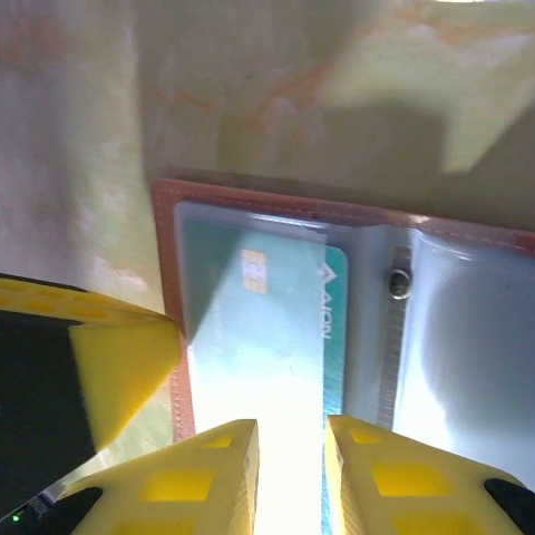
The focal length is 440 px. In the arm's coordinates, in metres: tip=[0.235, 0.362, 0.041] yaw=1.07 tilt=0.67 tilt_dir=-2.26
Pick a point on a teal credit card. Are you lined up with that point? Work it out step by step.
Teal credit card: at (260, 323)
Where the gripper would land, going straight down: (334, 399)
Error right in the picture: about -0.022 m
Error up in the picture: about 0.014 m
Picture right, in the arm's axes = (cos(yaw), sin(yaw)) = (cos(1.07), sin(1.07)) = (0.480, 0.877)
Picture up, in the arm's axes = (-sin(yaw), cos(yaw)) = (-0.877, 0.480)
Move = error right * picture right + error up * picture up = -0.022 * (0.480, 0.877) + 0.014 * (-0.877, 0.480) = (-0.023, -0.013) m
New position = tip + move = (0.235, 0.362) + (-0.023, -0.013) = (0.212, 0.349) m
Distance to move = sqrt((-0.023)^2 + (-0.013)^2) = 0.026 m
Lined up (within 0.02 m)? 0.026 >= 0.02, so no
